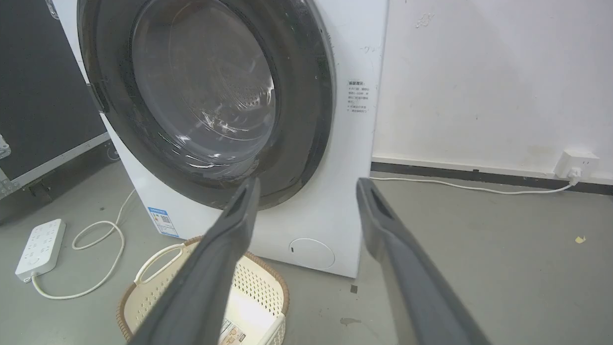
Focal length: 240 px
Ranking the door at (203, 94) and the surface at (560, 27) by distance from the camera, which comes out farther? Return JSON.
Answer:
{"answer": "surface at (560, 27)"}
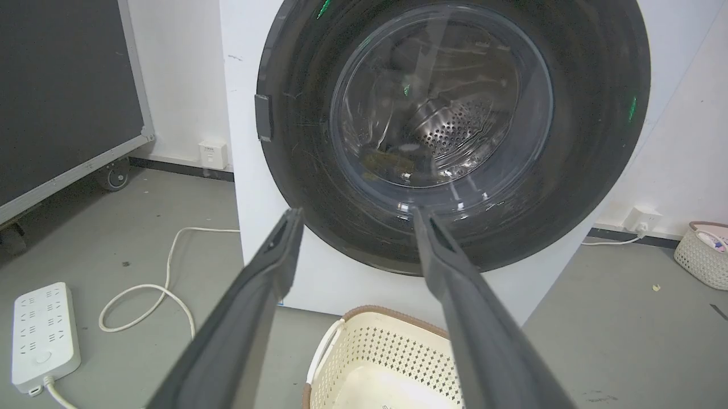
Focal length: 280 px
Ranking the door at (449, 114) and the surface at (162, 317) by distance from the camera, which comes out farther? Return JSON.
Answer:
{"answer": "surface at (162, 317)"}
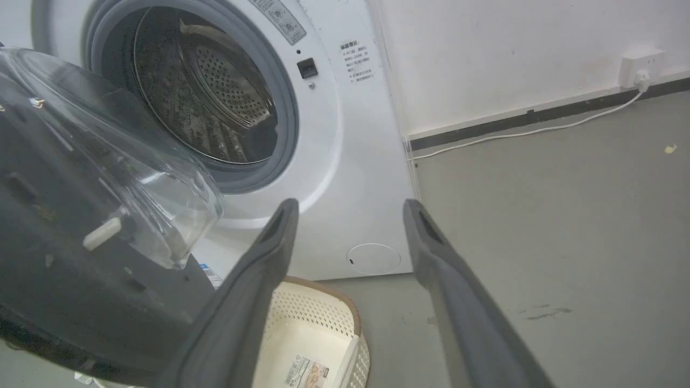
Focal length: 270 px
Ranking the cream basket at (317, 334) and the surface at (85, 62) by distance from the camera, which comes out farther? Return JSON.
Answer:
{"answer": "cream basket at (317, 334)"}
